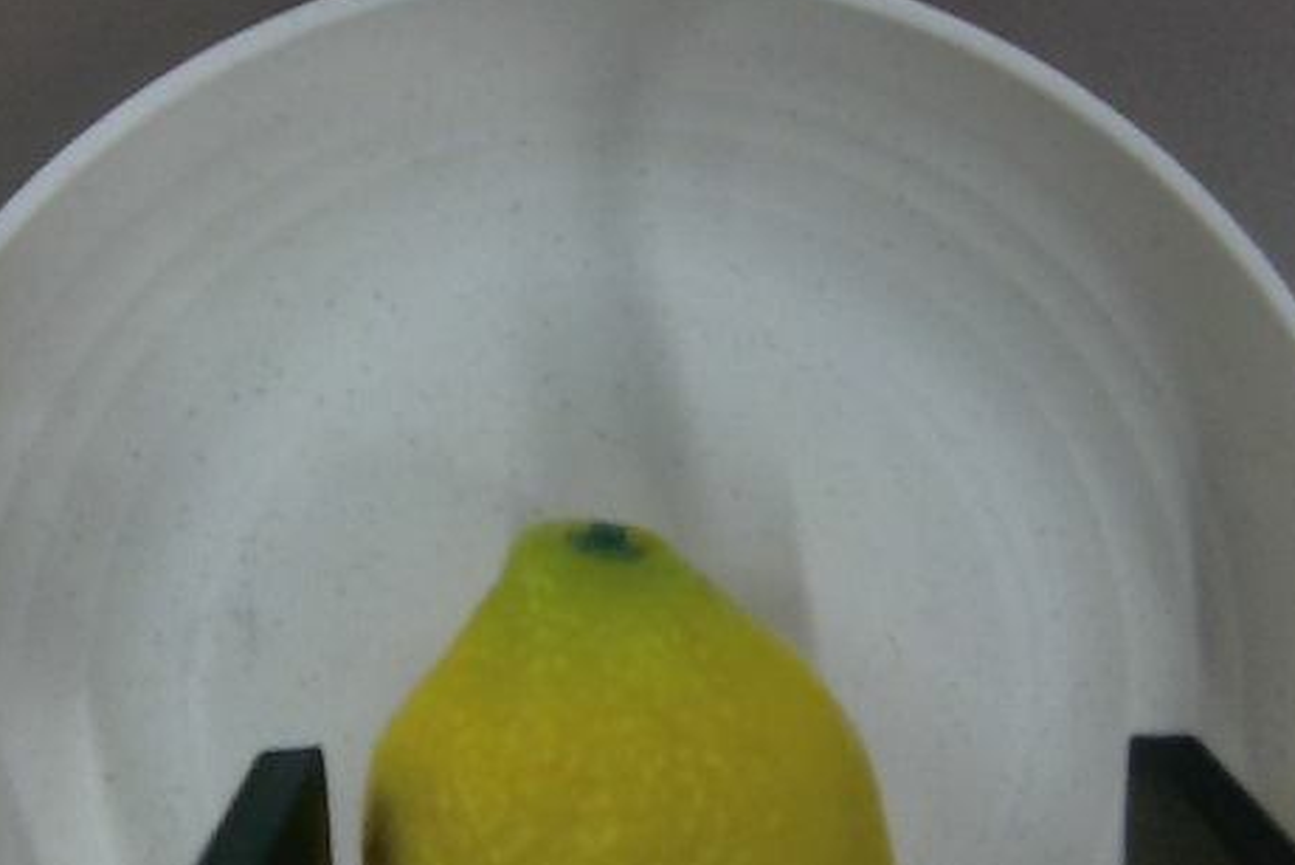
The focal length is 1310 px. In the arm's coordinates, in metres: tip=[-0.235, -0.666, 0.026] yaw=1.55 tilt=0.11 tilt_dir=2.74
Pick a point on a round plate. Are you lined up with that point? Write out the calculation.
Round plate: at (733, 254)
Where the gripper would land: (718, 770)
Error right in the picture ≈ 0.005 m
Error up in the picture ≈ 0.063 m
Picture right, in the arm's axes = (cos(yaw), sin(yaw)) = (cos(1.55), sin(1.55)) = (0.021, 1.000)
Picture up, in the arm's axes = (-sin(yaw), cos(yaw)) = (-1.000, 0.021)
Move = error right * picture right + error up * picture up = 0.005 * (0.021, 1.000) + 0.063 * (-1.000, 0.021) = (-0.063, 0.006) m
New position = tip + move = (-0.235, -0.666) + (-0.063, 0.006) = (-0.298, -0.660) m
Distance to move = sqrt((-0.063)^2 + 0.006^2) = 0.063 m
Lined up (within 0.02 m)? 0.063 >= 0.02, so no
